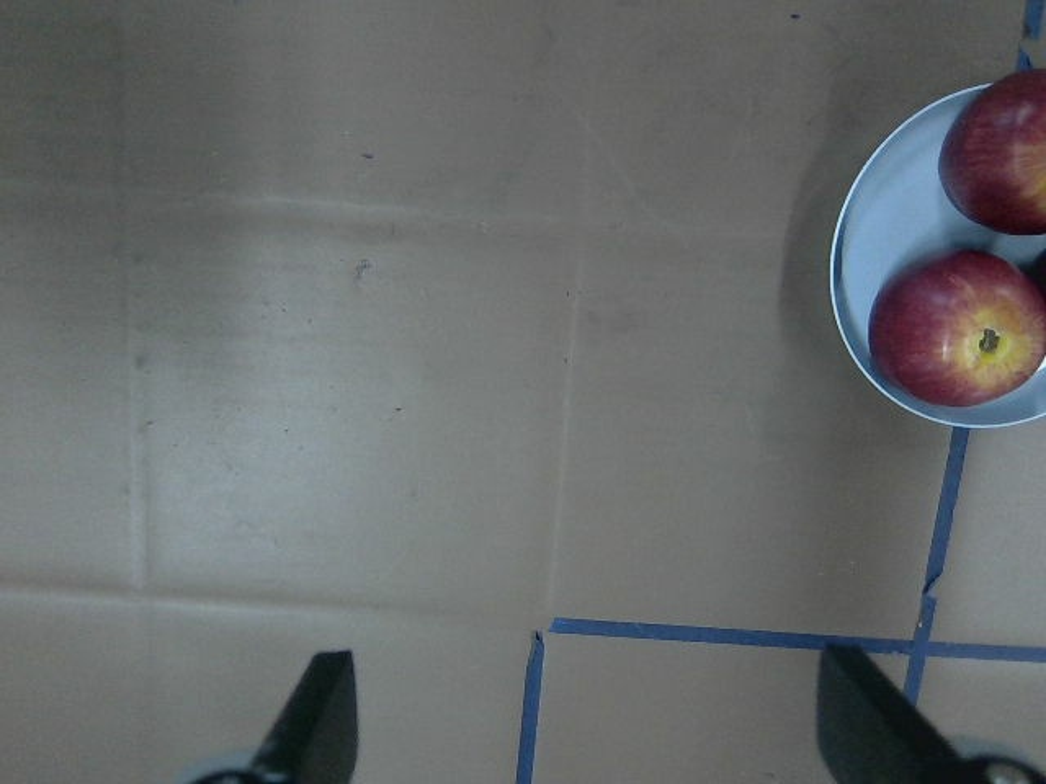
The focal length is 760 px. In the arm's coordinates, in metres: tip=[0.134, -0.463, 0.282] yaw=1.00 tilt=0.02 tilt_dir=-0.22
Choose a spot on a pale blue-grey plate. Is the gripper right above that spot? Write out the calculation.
Pale blue-grey plate: pixel (883, 247)
Spot straight below the gripper: (547, 434)
Offset right in the picture ~ 0.187 m
Offset up in the picture ~ 0.101 m
Picture right, in the arm's axes = (cos(yaw), sin(yaw)) = (cos(1.00), sin(1.00)) = (0.540, 0.841)
Picture up, in the arm's axes = (-sin(yaw), cos(yaw)) = (-0.841, 0.540)
Move = offset right * picture right + offset up * picture up = 0.187 * (0.540, 0.841) + 0.101 * (-0.841, 0.540) = (0.016, 0.212) m
Goal = tip + move = (0.134, -0.463) + (0.016, 0.212) = (0.150, -0.251) m
Length of the move = sqrt(0.016**2 + 0.212**2) = 0.213 m
Lined up (within 0.02 m)? 0.213 >= 0.02, so no
